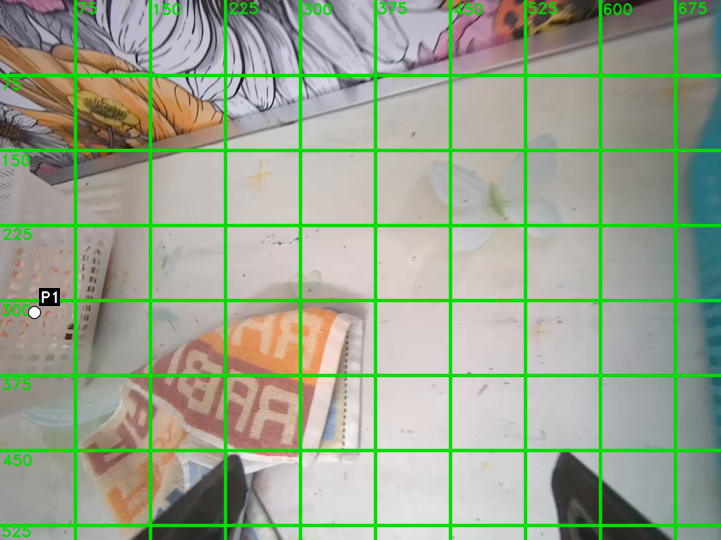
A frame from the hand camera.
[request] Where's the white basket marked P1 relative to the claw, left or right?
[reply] For the white basket marked P1, it's left.
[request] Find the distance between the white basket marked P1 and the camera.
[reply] About 30.5cm from the camera.
